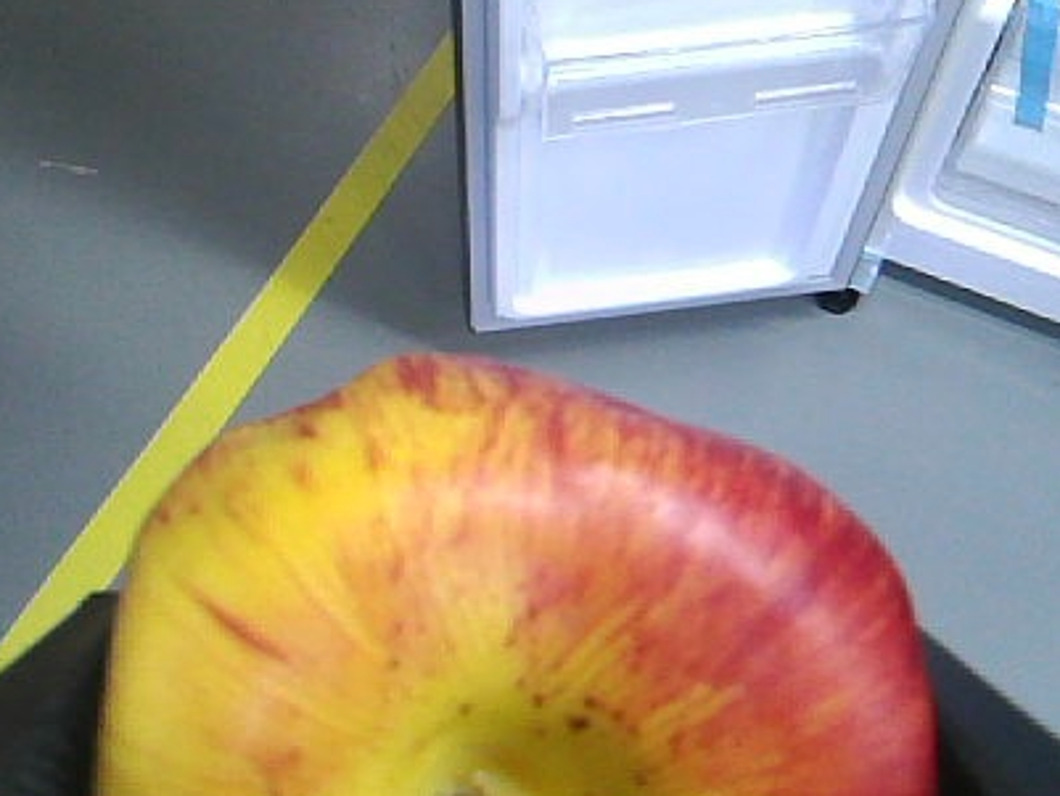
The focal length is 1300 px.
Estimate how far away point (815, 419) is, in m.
1.31
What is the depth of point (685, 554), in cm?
9.8
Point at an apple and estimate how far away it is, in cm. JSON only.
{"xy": [519, 712], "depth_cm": 9.8}
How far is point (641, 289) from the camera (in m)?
1.26
